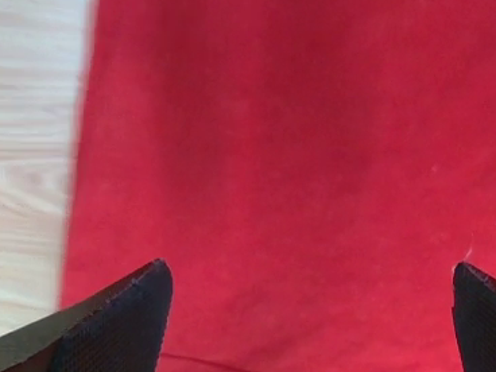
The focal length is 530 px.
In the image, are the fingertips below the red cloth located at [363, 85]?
yes
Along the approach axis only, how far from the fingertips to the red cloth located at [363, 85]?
6.8 cm
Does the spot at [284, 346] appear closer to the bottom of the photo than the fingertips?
yes
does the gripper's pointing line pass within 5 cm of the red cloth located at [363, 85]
yes
